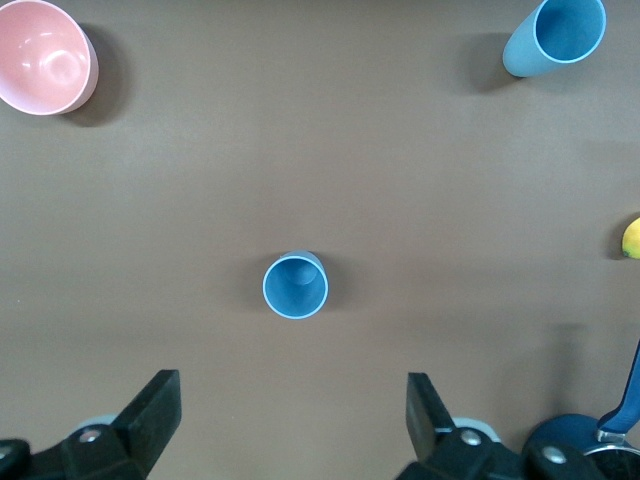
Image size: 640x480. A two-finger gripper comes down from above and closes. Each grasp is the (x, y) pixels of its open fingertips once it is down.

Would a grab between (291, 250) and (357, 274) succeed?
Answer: No

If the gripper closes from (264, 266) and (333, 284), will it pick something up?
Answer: Yes

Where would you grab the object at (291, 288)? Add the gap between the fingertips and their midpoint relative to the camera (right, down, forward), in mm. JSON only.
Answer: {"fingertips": [[262, 274], [331, 292]], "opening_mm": 90, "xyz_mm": [-32, 53, 489]}

